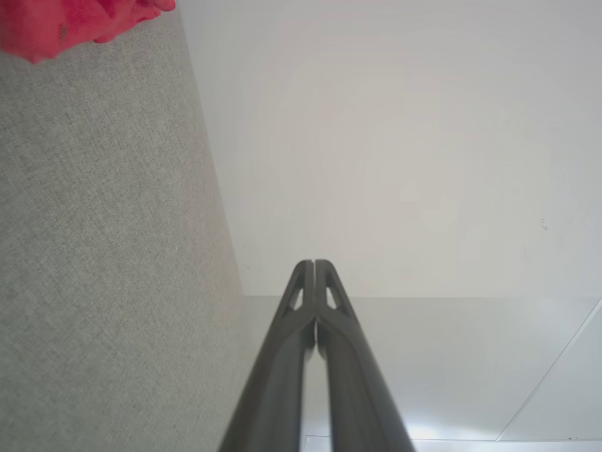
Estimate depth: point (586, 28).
378 mm
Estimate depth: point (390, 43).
432 mm
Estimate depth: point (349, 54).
451 mm
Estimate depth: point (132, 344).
212 mm
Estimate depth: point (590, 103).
437 mm
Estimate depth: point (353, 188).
589 mm
